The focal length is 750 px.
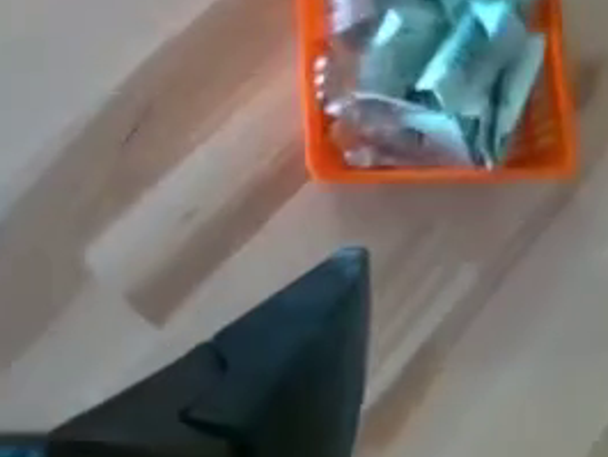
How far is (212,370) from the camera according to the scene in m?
0.074

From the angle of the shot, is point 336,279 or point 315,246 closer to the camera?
point 336,279

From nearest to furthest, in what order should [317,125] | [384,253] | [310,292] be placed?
[310,292] → [317,125] → [384,253]

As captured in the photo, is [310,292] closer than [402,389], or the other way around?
[310,292]

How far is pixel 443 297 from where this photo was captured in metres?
0.331

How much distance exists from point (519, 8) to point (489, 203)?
0.302 feet

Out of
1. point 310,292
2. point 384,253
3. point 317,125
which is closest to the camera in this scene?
point 310,292

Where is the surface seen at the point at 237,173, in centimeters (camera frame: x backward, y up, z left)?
(-33.2, 2.4, 2.7)

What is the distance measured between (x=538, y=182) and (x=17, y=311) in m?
0.226

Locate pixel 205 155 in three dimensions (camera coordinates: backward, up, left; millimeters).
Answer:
(-332, 32, 40)

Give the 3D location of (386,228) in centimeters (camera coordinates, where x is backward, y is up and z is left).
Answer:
(-33.3, 0.0, -3.8)

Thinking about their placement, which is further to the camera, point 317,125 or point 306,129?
point 306,129

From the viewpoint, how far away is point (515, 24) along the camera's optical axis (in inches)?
11.38

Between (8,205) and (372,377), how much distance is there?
16.3 cm

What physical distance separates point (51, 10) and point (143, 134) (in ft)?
0.215

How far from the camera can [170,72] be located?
33.6 cm

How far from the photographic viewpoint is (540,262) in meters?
0.336

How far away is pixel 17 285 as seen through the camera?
0.321m

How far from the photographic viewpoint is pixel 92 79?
1.091 feet

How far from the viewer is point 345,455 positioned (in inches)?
3.81

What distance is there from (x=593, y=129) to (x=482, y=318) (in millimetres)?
109

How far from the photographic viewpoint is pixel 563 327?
13.11 inches
